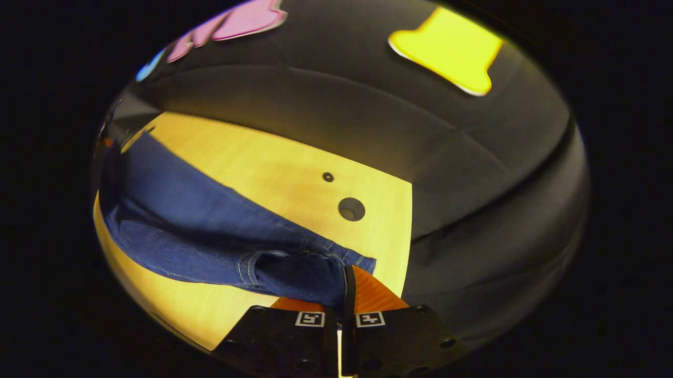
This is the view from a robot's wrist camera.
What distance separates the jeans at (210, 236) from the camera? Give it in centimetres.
24.1 cm.
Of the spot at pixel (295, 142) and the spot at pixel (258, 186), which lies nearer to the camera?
The spot at pixel (258, 186).
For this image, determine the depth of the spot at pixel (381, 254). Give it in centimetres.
33.7 cm.
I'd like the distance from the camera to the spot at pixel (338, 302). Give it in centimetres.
8.4 cm.
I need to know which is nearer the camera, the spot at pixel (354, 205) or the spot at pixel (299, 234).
The spot at pixel (299, 234).
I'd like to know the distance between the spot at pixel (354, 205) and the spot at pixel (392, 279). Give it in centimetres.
21.4 cm.
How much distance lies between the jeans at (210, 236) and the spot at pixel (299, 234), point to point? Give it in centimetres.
17.7 cm.
